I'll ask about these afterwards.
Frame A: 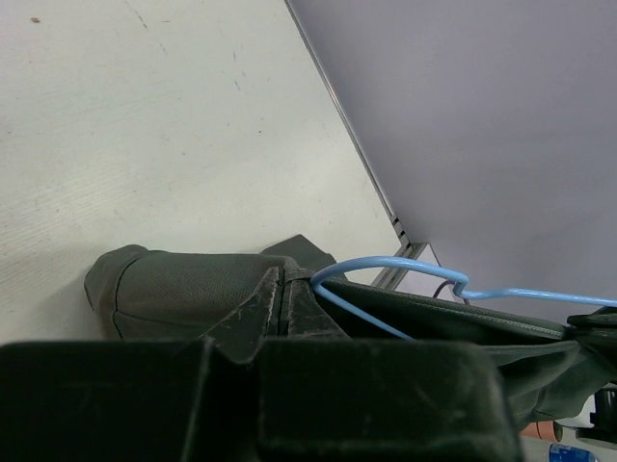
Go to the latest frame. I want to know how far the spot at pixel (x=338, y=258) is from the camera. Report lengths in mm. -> About 594 millimeters from the camera.
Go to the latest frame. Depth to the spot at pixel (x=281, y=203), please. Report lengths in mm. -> That's 535 millimeters.
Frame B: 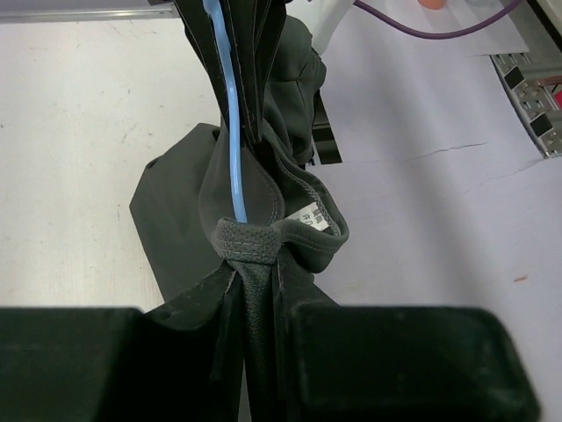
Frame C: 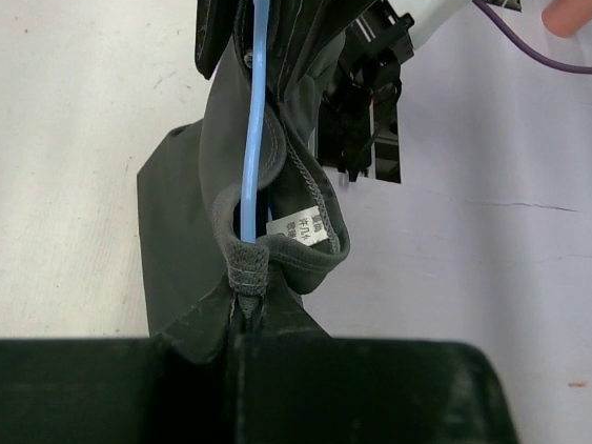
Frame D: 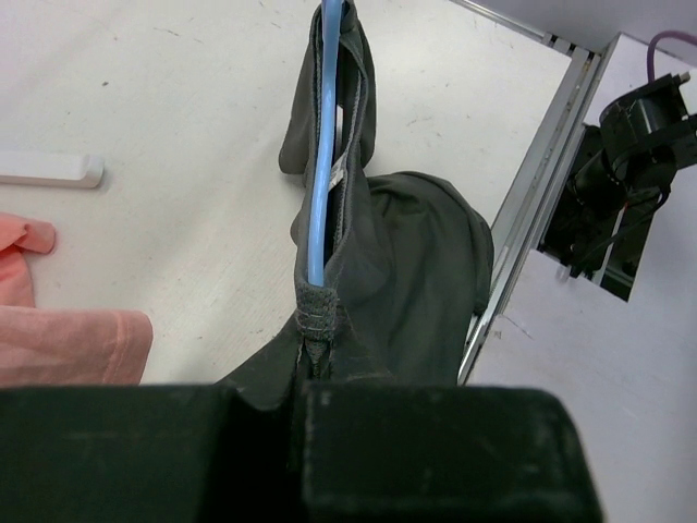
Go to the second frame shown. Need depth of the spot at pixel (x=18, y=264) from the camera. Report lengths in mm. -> It's roughly 407 millimeters from the lens.
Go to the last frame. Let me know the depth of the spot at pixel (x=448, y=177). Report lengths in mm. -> That's 505 millimeters.
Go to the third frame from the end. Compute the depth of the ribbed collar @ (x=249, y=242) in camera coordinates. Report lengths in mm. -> I'd estimate 123 millimeters.
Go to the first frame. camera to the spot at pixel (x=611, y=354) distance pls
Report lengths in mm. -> It's 253 millimeters away.
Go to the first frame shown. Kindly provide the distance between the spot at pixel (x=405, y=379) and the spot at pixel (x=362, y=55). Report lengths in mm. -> Approximately 718 millimeters.
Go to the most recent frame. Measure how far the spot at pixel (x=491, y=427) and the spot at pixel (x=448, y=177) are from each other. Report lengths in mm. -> The distance is about 500 millimeters.
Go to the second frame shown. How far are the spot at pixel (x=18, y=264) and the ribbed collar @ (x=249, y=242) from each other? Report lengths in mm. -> That's roughly 415 millimeters.
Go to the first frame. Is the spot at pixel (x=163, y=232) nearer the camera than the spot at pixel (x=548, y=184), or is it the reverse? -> Looks like the spot at pixel (x=163, y=232).
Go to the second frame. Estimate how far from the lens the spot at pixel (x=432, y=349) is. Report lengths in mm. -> About 33 millimeters from the camera.
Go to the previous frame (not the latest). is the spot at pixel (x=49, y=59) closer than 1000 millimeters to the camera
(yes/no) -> yes
